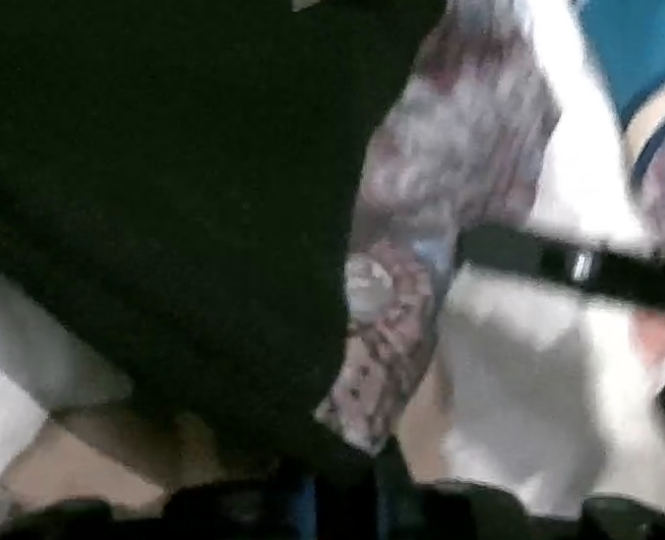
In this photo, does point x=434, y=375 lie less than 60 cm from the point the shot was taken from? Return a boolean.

true

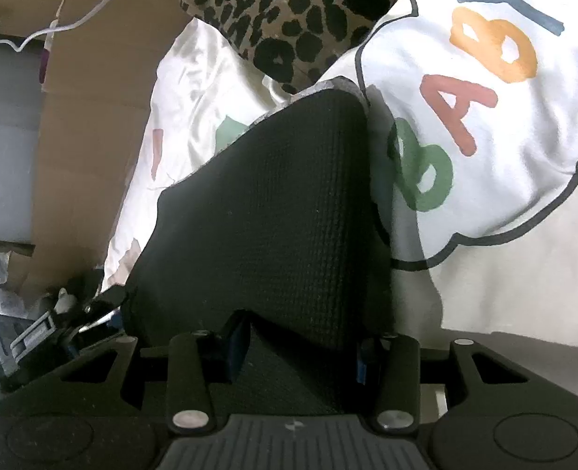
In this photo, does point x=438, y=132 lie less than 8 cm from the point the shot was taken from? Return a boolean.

false

